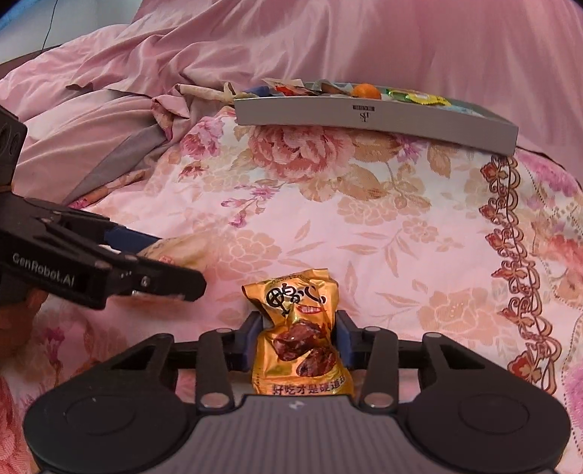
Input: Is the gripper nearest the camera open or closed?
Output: The gripper is partly open, with its fingers on either side of a shiny amber packet.
Input: Tell me which of point (523, 338) and point (300, 139) is more distant from the lens.
Output: Point (300, 139).
Input: For this image, is the camera closer to point (391, 133) or not, when compared with point (481, 303)? Reply YES or NO.
Output: NO.
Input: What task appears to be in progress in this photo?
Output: Handling small packaged items
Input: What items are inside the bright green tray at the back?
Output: The tray at the back is grey rather than bright green, and it holds an assortment of small colourful items.
Input: Which is at a greater distance from the camera, the orange snack packet at (301, 337) or point (214, 54)?
Output: Point (214, 54).
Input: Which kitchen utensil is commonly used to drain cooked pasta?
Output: A colander
